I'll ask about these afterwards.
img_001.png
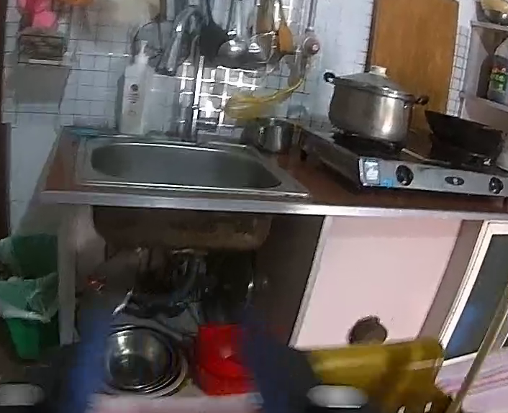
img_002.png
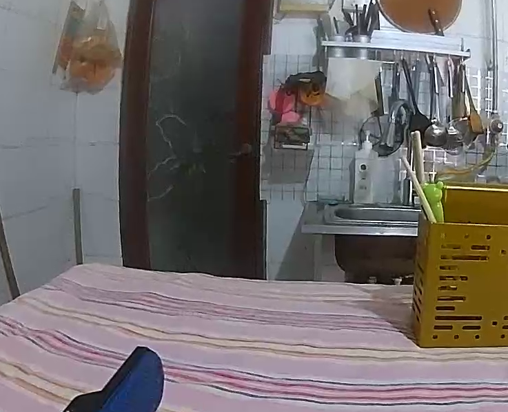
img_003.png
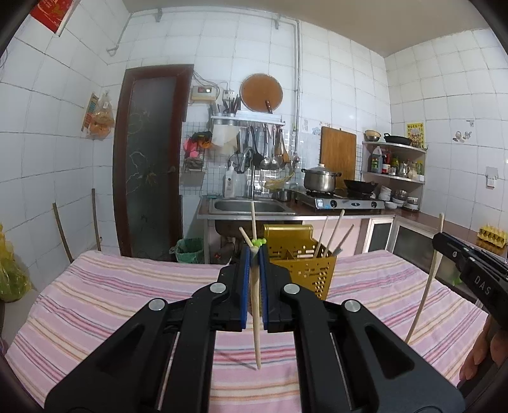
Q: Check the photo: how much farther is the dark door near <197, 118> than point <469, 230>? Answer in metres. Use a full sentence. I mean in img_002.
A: With point <469, 230> set to zero depth, the dark door near <197, 118> sits at 1.42 m.
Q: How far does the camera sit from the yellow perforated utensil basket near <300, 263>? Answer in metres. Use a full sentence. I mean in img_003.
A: From the lens, the yellow perforated utensil basket near <300, 263> is about 0.32 m away.
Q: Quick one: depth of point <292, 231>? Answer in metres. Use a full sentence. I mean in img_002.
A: From where the picture was taken, point <292, 231> is about 1.74 m away.
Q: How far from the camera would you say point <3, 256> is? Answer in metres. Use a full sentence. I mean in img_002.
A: By my estimate, point <3, 256> is 1.34 m from the camera.
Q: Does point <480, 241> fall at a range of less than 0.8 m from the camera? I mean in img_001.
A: no
